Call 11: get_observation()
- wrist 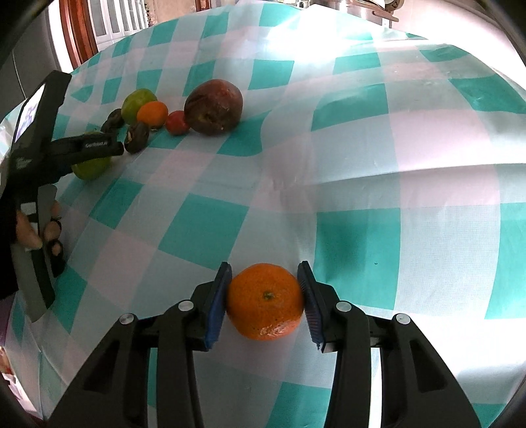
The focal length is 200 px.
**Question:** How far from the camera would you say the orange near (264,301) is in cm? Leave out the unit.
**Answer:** 8.8

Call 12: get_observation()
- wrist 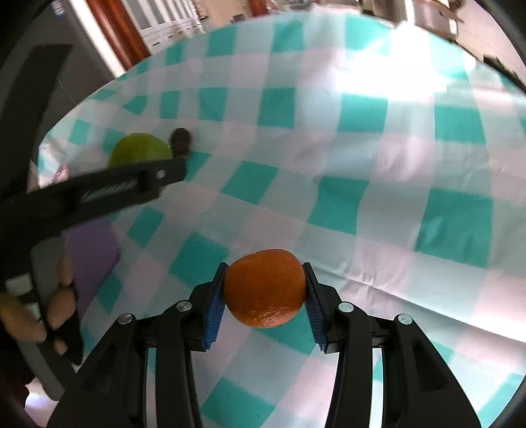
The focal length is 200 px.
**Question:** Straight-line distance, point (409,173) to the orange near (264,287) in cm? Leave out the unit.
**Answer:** 15.3

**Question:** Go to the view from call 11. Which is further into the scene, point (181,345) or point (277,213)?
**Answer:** point (277,213)

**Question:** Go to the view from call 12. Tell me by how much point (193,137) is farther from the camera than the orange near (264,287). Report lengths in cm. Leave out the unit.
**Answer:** 22.0

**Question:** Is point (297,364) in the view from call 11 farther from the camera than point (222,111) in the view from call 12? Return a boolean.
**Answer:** false

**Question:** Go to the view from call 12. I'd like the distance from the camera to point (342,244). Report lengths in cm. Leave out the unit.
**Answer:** 17.5

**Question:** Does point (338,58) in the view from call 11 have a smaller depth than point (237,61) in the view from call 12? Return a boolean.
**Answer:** true

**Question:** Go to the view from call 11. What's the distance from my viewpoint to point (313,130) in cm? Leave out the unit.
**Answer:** 12.6

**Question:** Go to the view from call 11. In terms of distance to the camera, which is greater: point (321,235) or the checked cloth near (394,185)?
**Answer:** point (321,235)

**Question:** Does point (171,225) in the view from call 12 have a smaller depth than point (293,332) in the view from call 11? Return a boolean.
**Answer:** false

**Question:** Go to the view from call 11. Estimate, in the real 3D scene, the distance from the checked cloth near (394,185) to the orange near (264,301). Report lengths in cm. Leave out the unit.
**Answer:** 8.5

